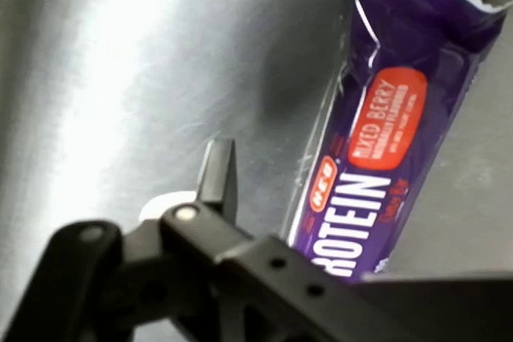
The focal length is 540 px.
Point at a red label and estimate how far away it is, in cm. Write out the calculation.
Location: (393, 104)
Opposite edges: (360, 108), (416, 129)
Apparent size = sqrt((416 - 360)^2 + (129 - 108)^2) = 60 px
Physical size ≈ 1.8 cm
Distance = focal length * physical size / apparent size = 540 * 1.8 / 60 = 16.2 cm
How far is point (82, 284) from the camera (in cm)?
9.4
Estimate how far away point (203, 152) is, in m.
0.18
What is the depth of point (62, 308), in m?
0.09
